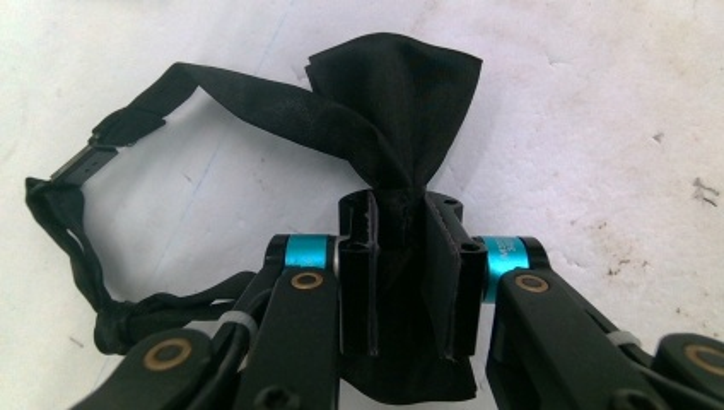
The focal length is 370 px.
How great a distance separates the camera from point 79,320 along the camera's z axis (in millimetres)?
122

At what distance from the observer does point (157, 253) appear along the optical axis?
0.120m

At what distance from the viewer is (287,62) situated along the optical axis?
11.6 centimetres

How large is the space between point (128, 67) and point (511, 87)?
0.122 meters

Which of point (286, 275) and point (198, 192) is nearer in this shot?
point (286, 275)

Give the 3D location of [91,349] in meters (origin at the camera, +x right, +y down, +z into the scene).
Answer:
(-0.090, 0.048, 0.122)

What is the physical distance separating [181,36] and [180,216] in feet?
0.189

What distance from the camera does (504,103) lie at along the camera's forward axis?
112 mm

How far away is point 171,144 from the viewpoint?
4.68 inches

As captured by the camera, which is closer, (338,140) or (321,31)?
(338,140)

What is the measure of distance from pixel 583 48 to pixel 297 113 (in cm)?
8.8

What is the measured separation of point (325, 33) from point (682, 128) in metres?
0.111

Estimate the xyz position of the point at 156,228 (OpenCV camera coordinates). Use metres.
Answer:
(-0.067, 0.007, 0.120)

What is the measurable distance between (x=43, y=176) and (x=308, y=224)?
0.091 m

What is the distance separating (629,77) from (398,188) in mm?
83

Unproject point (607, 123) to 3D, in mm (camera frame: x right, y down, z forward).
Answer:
(73, -24, 110)

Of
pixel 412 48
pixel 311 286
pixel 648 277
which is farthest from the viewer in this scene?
pixel 648 277

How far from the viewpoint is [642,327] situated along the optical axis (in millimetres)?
111

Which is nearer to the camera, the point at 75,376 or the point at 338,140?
the point at 338,140

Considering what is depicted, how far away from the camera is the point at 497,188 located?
0.113 metres

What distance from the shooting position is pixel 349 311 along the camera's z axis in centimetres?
7.7

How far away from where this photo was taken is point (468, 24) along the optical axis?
0.368 ft

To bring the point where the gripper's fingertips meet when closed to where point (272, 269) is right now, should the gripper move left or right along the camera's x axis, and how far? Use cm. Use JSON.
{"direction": "left", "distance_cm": 2.8}

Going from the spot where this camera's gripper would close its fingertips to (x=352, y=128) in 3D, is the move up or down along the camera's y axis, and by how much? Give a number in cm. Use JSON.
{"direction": "up", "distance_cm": 2.5}

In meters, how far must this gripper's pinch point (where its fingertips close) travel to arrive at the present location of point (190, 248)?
0.066

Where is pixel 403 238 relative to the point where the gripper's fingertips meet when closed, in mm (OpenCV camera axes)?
(0, 0, -30)

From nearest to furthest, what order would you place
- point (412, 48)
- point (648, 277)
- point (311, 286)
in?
point (311, 286), point (412, 48), point (648, 277)
